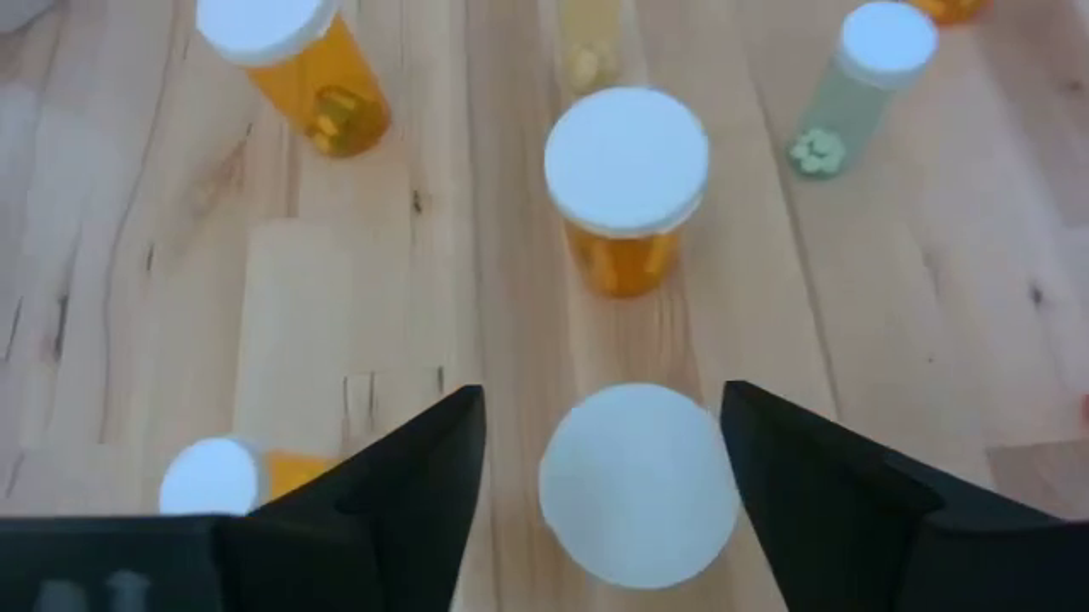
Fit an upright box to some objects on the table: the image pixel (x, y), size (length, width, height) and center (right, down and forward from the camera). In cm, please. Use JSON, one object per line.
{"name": "clear yellow vial", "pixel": [625, 167], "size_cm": [4.6, 4.5, 6.4], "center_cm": [2.6, -3.2, 18.6]}

